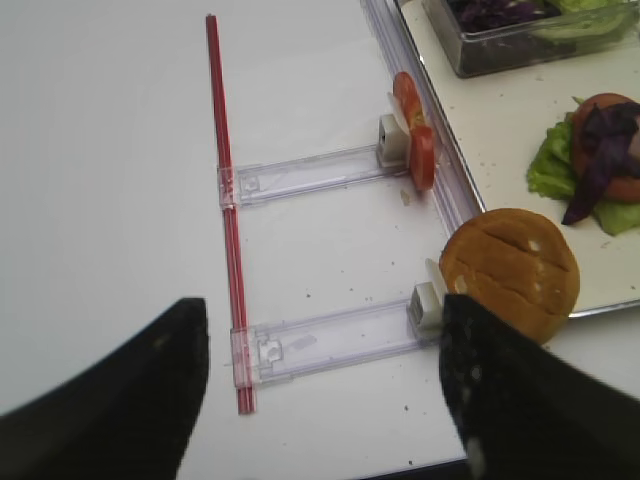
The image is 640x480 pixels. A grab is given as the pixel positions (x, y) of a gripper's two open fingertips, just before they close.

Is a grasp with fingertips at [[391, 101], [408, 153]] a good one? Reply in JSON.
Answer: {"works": false, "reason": "too_narrow"}

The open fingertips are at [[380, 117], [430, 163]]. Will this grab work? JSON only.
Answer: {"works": false, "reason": "finger_hits_object"}

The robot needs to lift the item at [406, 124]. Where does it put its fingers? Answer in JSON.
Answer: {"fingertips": [[370, 149], [437, 134]]}

